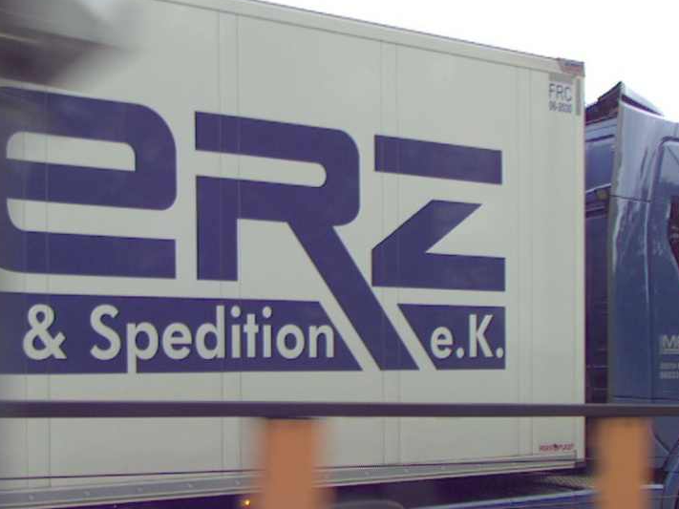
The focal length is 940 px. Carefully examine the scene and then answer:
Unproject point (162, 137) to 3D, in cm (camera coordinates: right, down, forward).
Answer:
(-101, -64, 538)

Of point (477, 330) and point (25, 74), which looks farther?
point (477, 330)

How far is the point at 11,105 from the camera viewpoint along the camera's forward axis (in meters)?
2.28

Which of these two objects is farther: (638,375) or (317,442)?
(638,375)

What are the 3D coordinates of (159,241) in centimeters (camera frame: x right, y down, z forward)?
(-102, -8, 532)

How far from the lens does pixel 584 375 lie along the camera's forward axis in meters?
7.47

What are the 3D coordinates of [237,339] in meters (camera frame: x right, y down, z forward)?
(-0.61, 0.48, 5.58)

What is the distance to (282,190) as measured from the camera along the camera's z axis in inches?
231

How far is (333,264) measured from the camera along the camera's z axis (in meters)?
6.07

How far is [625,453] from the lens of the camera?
4.93 m

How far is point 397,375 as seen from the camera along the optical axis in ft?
20.5

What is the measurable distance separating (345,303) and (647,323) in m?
3.10

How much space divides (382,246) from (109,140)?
199cm

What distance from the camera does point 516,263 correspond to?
7.79 metres

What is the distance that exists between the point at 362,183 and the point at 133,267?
1722mm

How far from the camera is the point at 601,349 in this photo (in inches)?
298

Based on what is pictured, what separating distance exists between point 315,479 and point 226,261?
2.10 m

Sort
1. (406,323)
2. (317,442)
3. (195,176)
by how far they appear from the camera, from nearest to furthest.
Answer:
1. (317,442)
2. (195,176)
3. (406,323)

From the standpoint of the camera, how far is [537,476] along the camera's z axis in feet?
24.7

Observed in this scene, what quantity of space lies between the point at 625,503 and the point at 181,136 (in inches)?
119

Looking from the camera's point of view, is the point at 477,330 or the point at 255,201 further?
the point at 477,330

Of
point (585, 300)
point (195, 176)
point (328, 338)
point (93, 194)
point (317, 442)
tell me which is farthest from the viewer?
point (585, 300)

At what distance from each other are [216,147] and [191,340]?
1079 mm
